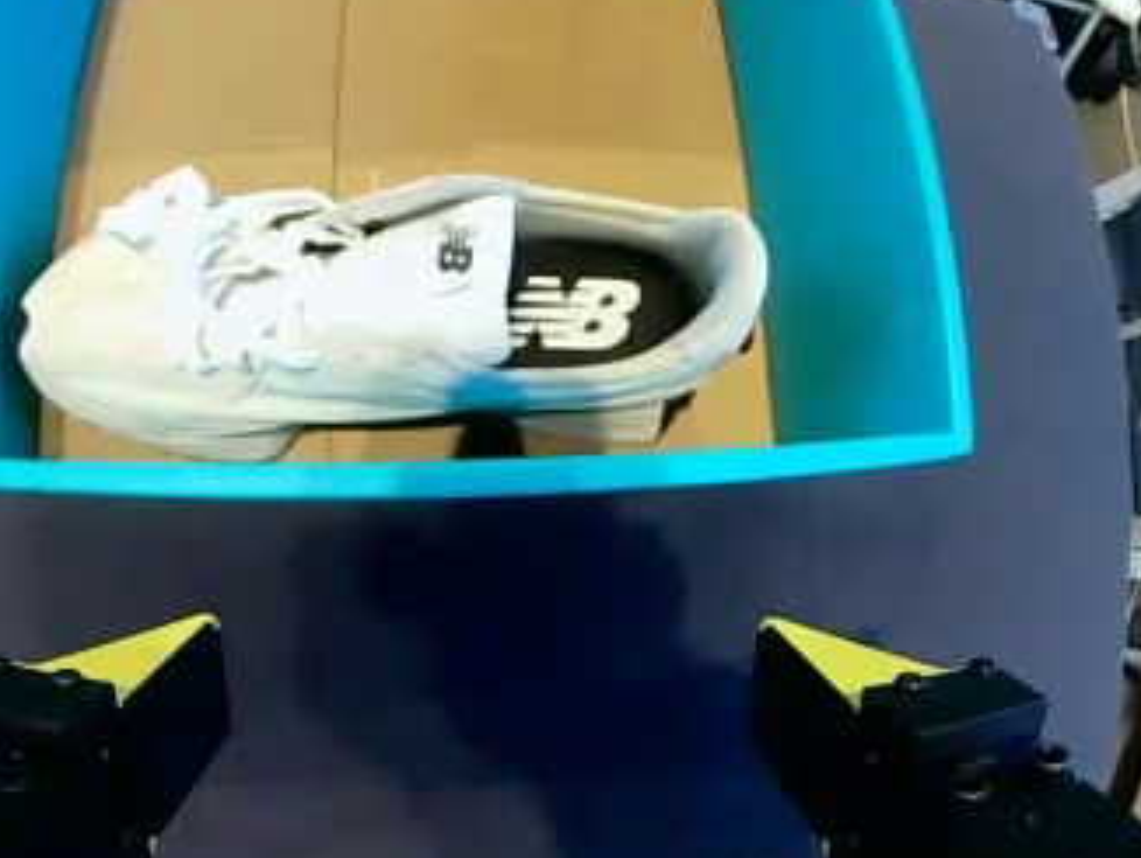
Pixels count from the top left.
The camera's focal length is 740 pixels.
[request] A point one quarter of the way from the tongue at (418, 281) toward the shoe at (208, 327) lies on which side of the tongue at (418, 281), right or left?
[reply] left
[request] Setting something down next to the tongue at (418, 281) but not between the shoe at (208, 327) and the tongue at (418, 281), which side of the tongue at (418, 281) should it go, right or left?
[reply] right
